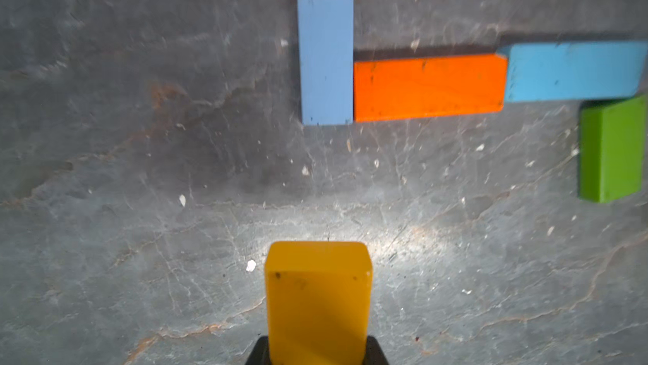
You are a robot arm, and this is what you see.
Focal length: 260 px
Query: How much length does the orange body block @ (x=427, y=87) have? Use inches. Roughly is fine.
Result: 4 inches
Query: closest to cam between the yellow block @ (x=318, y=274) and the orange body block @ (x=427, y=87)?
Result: the yellow block
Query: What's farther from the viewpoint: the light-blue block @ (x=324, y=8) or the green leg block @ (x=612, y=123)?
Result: the green leg block
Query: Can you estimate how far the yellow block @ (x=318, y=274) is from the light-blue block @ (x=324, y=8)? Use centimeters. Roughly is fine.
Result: 13 centimeters
